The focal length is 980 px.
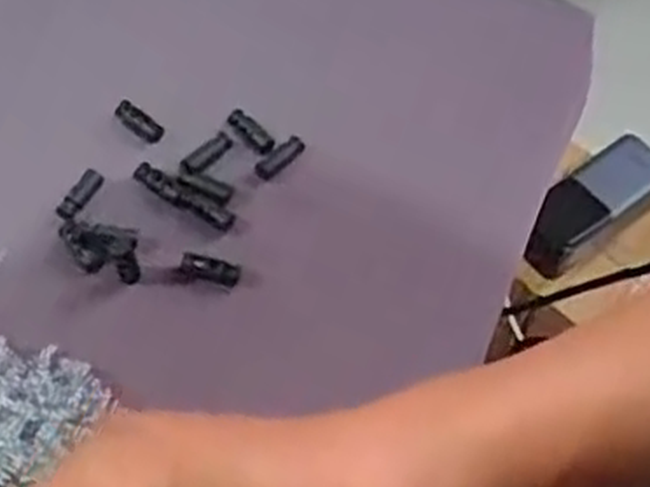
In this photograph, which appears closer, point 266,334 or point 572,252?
point 266,334

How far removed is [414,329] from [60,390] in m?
0.17

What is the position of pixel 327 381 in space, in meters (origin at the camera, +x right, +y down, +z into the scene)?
(0.001, 0.067, 0.479)

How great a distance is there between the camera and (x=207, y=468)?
242mm

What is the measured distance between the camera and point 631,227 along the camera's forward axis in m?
0.85

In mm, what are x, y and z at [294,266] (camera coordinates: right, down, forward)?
(-14, 10, 436)

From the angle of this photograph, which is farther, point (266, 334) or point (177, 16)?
point (177, 16)

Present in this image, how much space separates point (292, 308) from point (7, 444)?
153 mm

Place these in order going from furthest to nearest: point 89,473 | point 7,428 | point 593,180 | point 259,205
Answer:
1. point 593,180
2. point 259,205
3. point 7,428
4. point 89,473

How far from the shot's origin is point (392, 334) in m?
0.45

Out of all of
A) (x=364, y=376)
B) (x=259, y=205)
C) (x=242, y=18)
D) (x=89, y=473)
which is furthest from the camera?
(x=242, y=18)

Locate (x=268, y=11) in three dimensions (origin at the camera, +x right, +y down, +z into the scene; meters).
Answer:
(-0.035, -0.143, 0.607)

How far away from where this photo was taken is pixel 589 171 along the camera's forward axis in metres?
0.83

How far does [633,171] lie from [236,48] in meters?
0.38

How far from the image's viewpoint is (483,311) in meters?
0.43

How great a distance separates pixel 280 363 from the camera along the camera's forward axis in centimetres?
47.5

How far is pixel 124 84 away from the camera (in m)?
0.68

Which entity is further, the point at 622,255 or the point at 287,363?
the point at 622,255

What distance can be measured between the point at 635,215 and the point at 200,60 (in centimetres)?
40.8

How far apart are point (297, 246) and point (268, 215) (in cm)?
1.9

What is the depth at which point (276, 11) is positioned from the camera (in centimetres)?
60.6

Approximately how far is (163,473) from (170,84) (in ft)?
1.53

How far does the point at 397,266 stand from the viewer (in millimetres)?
424
